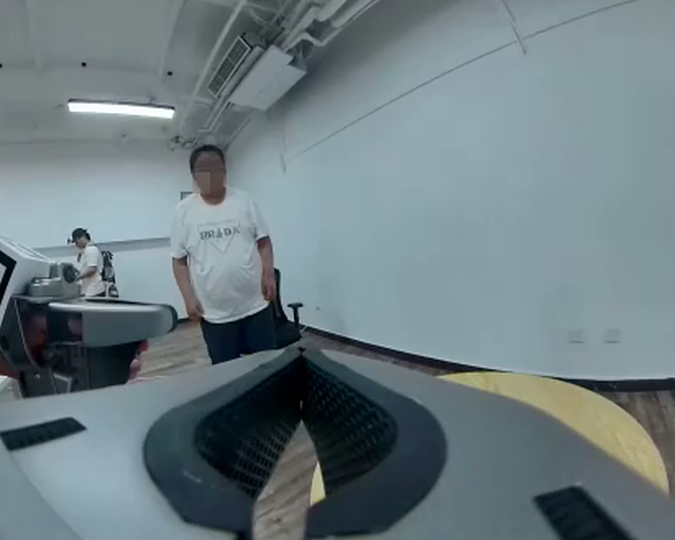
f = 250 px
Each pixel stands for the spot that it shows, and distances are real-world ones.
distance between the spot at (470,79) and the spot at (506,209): 0.9 m
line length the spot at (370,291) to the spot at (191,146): 3.8 m
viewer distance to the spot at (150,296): 3.4 m
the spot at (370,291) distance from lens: 2.3 m
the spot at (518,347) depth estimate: 1.5 m
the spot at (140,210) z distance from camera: 3.1 m
